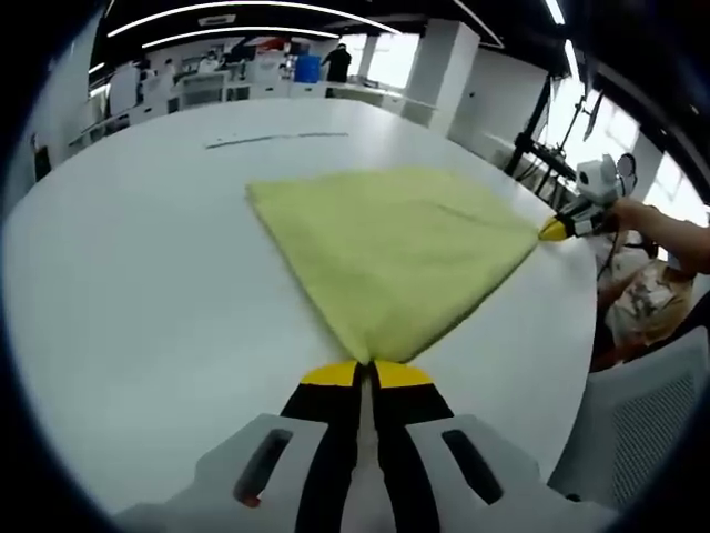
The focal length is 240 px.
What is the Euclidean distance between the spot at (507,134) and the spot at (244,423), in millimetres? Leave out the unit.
5014
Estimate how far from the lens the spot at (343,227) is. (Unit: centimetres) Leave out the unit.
20.3
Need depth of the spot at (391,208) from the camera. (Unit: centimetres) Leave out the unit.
24.4
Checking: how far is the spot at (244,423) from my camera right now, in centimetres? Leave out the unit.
8.5
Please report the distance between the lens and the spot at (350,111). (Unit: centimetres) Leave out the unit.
67.6
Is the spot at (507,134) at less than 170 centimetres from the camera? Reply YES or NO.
NO
